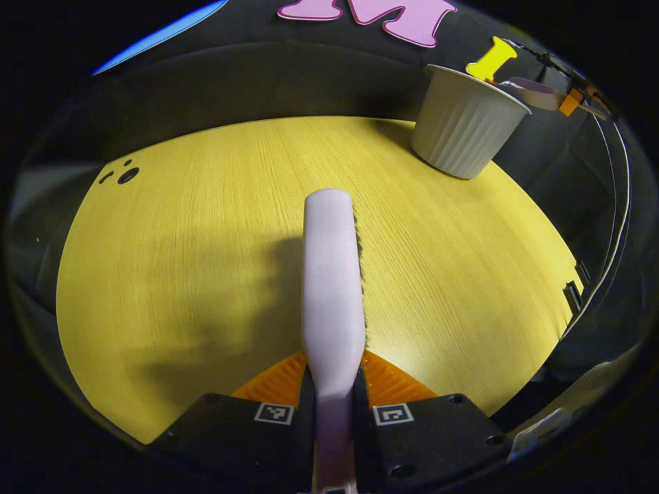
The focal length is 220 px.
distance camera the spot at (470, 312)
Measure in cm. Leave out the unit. 20.4
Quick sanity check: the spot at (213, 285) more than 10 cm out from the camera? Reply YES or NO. YES
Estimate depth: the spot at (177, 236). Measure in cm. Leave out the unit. 20.4
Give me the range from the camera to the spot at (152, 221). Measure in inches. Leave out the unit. 8.2
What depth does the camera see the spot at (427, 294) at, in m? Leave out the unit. 0.210
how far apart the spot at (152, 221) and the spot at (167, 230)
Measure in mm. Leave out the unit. 36
